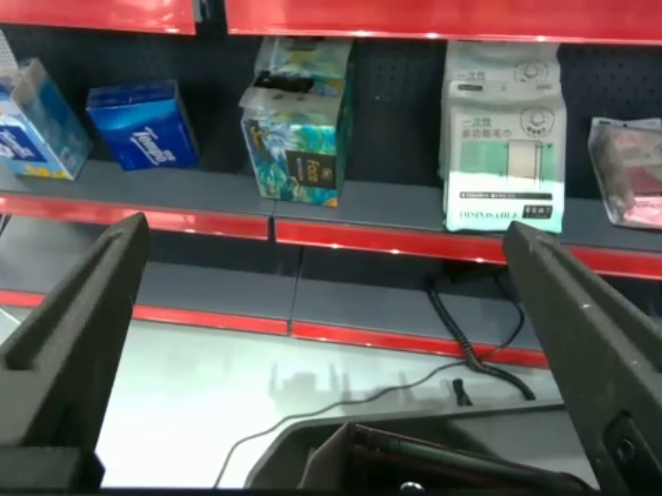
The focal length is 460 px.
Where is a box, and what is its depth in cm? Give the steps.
Location: (135, 110)
Opposite edges: (100, 131), (188, 122)
Span in pixels = √((188 - 100)² + (131 - 122)²) = 88 px
True span ≈ 14.6 cm
Distance = focal length · true span / span in pixels = 460 · 14.6 / 88 = 76.3 cm
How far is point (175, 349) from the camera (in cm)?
119.8
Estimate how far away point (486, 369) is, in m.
1.07
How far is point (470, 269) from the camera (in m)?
1.09
